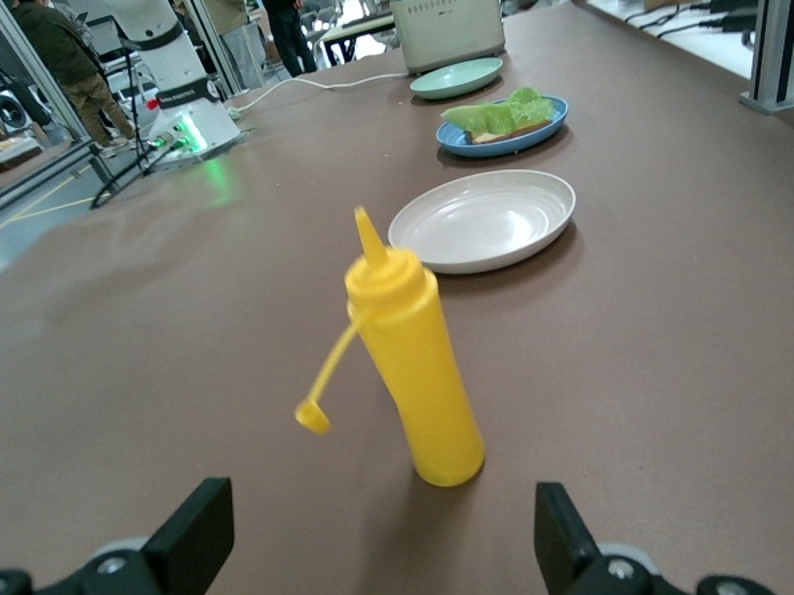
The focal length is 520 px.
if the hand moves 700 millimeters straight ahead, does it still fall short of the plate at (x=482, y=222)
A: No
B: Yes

A: No

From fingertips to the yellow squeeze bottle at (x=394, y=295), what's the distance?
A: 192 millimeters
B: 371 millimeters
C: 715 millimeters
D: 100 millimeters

D: 100 millimeters

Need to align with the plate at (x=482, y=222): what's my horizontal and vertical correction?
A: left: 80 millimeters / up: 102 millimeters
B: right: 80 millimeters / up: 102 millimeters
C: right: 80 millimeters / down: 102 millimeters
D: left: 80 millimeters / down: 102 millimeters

B: right: 80 millimeters / up: 102 millimeters

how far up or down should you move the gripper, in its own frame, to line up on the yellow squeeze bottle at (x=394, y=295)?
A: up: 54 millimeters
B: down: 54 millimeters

A: up: 54 millimeters

